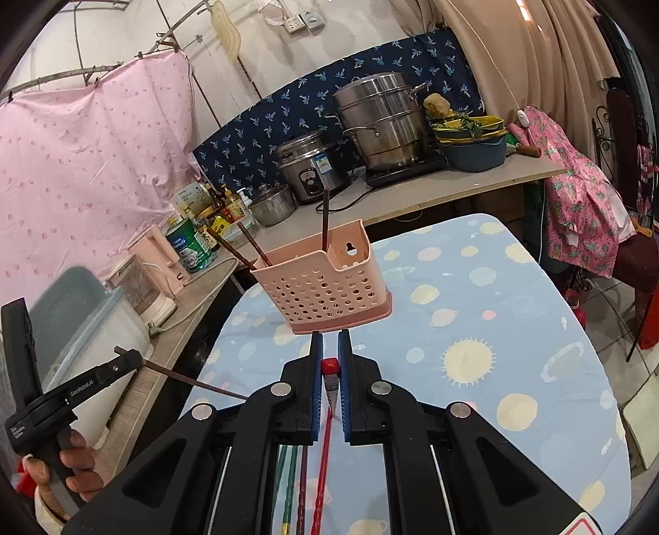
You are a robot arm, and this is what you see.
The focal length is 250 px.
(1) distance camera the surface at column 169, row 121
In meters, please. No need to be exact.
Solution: 0.92 m
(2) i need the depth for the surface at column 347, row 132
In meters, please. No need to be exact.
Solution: 0.75 m
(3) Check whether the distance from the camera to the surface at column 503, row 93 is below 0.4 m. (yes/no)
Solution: No
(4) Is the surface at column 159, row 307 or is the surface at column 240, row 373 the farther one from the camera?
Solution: The surface at column 159, row 307
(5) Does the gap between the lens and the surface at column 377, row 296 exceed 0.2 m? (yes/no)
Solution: Yes
